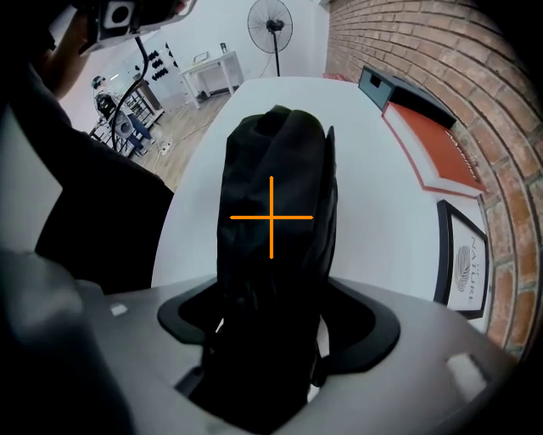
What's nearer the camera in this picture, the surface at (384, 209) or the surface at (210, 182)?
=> the surface at (384, 209)
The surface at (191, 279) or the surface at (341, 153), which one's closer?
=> the surface at (191, 279)
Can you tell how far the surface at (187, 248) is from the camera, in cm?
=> approximately 12.8 cm
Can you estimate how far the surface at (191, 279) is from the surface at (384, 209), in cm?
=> approximately 21.1 cm
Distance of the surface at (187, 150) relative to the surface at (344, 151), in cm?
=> approximately 227.1 cm
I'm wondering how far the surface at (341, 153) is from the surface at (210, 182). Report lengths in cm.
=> approximately 16.9 cm
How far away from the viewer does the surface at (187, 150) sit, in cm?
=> approximately 163.4 cm
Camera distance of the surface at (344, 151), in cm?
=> approximately 13.6 cm
